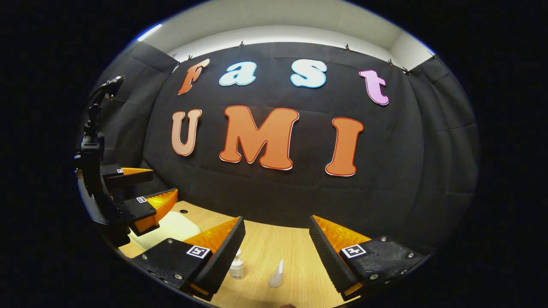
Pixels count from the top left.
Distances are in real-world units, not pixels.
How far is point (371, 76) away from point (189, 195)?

1.384 meters

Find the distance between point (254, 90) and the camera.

0.604 meters

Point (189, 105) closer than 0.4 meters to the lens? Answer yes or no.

No

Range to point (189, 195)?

0.720 meters

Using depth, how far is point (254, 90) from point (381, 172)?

0.783 meters

